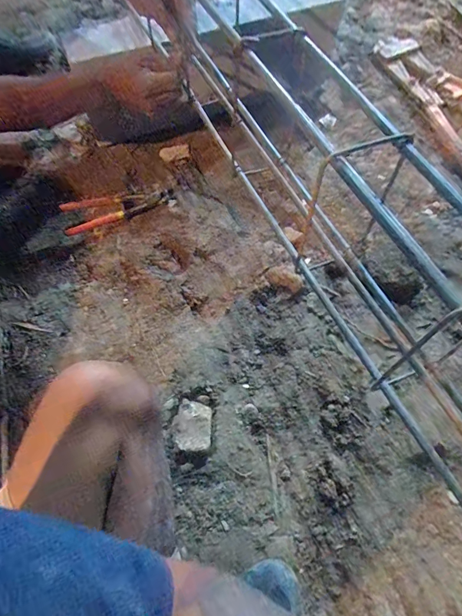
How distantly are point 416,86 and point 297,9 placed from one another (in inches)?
15.40

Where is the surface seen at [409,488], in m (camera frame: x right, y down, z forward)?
(0.267, 0.271, 0.578)

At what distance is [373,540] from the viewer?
1.797 feet

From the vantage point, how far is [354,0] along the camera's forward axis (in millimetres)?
1312

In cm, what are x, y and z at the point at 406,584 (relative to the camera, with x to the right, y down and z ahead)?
(23.8, 37.5, 52.4)

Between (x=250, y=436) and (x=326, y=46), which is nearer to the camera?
(x=250, y=436)

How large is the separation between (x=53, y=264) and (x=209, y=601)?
0.71 m

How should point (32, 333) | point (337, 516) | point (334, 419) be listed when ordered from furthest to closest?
point (32, 333), point (334, 419), point (337, 516)

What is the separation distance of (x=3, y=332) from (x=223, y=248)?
0.44 m

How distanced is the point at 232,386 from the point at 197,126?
64.2 cm

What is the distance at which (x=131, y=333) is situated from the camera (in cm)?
70.5

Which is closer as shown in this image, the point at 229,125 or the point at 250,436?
the point at 250,436

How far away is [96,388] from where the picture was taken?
1.298 feet

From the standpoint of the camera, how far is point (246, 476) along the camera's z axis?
1.927 ft

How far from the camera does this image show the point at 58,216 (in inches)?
33.23

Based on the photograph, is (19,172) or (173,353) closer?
(173,353)

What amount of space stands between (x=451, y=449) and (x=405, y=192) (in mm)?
539

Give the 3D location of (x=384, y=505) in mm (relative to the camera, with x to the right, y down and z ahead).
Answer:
(225, 290, 566)

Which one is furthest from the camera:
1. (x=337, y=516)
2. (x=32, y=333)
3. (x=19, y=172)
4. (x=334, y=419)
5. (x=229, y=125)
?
(x=19, y=172)

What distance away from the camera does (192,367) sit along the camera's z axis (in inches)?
26.12

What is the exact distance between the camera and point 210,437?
1.959ft

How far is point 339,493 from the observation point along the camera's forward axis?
0.58 m

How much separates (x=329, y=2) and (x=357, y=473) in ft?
3.23
